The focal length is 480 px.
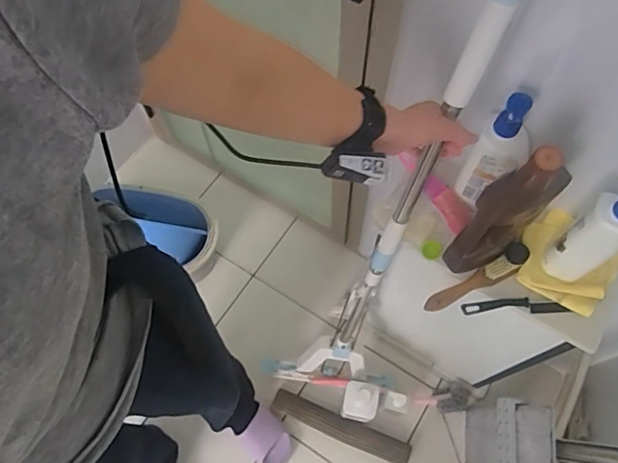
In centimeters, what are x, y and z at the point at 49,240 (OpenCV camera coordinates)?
(-12.0, 0.4, 22.2)

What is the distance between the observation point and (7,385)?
226mm

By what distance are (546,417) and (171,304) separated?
72.2cm

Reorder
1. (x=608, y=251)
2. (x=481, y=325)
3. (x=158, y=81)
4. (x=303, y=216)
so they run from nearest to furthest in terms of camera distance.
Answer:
(x=158, y=81), (x=608, y=251), (x=481, y=325), (x=303, y=216)

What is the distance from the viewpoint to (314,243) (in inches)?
60.05

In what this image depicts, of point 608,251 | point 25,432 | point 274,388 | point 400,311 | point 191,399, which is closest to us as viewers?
point 25,432

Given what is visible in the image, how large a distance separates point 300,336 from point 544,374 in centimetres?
67.6

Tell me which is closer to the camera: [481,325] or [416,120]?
[416,120]

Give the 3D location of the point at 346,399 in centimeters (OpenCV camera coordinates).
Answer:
(8.7, 39.6, 112.0)

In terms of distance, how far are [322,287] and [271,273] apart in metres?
0.162

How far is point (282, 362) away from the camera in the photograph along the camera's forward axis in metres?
1.280

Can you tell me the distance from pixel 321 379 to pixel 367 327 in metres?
0.204

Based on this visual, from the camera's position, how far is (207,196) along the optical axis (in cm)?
155.5

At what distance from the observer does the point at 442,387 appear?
1.293m

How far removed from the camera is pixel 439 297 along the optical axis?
0.758 m

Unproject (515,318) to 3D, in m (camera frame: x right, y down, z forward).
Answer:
(0.351, 0.148, 0.806)

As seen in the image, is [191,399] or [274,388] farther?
[274,388]

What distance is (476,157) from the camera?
0.724m

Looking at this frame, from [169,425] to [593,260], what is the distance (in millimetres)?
1005

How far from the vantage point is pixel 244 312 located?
1.371 m

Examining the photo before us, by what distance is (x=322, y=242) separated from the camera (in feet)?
5.010

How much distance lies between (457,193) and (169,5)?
64.0cm
